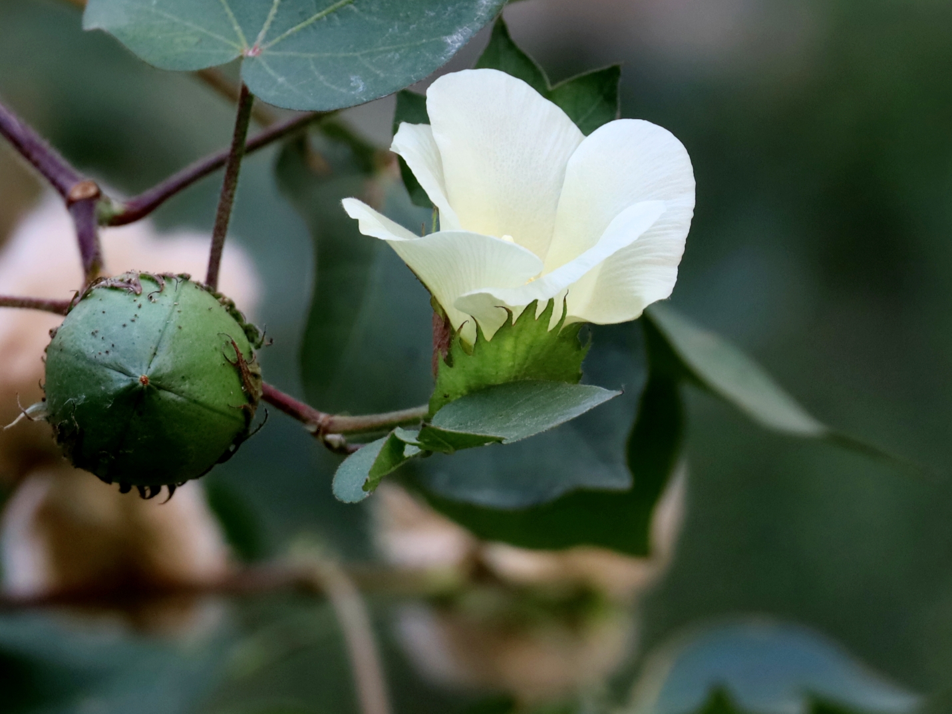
Please report the distance between the lens and the white cotton flower at <536, 207>.
33.8 cm
